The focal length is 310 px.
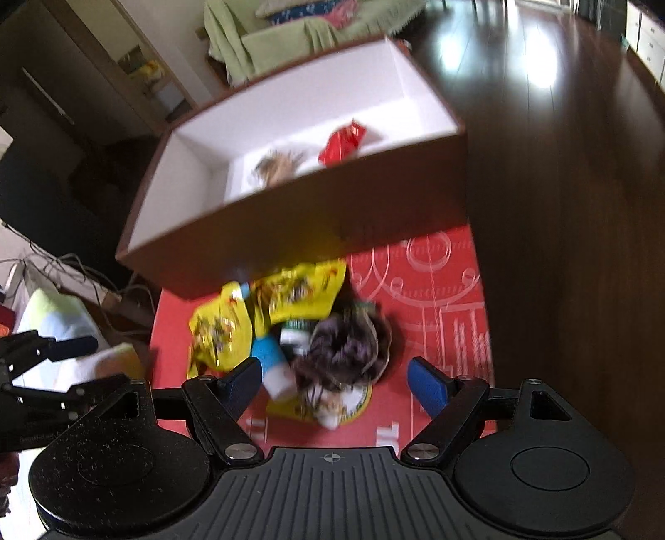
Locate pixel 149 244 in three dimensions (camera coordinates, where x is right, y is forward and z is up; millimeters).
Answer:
(-172, 256, 40)

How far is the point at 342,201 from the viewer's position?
0.24 m

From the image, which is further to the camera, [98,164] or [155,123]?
[98,164]

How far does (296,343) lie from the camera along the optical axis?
10.33 inches

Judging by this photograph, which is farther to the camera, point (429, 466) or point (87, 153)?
point (87, 153)

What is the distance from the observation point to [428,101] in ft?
0.82

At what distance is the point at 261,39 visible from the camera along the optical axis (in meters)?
1.19

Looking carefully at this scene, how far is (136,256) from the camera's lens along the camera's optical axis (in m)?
0.27

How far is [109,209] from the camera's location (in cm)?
202.4

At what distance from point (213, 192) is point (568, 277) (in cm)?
103.9

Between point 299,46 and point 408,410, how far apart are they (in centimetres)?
159.1

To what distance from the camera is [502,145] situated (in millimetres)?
1110

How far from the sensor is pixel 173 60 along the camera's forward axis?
1.36 meters

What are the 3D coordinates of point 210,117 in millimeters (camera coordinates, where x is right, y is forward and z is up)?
(-177, 382, 247)

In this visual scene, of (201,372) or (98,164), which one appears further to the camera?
(98,164)

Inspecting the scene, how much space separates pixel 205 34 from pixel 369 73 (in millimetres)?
1822

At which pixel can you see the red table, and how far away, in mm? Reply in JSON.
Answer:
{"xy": [432, 290], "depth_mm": 267}

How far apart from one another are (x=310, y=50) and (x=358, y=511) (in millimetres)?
1649

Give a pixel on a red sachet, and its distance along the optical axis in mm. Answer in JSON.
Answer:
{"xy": [342, 141], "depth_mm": 353}
